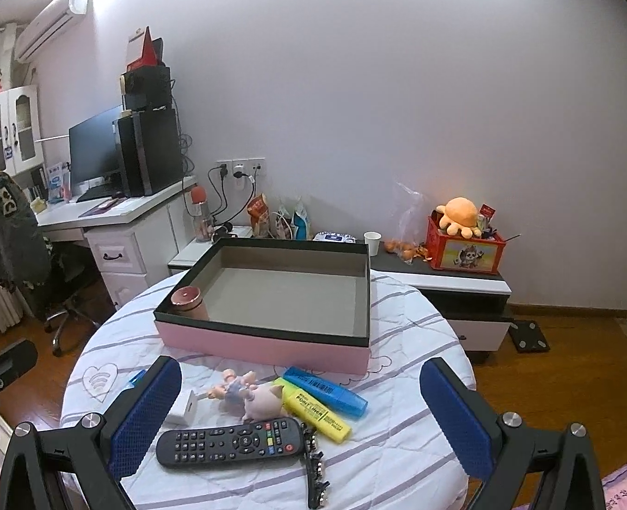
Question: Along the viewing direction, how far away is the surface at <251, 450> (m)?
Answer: 0.214m

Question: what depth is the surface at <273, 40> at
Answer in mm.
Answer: 993mm

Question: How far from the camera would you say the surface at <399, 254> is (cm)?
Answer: 121.8cm

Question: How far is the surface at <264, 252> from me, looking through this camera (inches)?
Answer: 20.6in

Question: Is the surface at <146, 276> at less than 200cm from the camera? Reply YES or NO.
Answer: YES

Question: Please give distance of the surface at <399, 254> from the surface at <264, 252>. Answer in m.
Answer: 0.837m

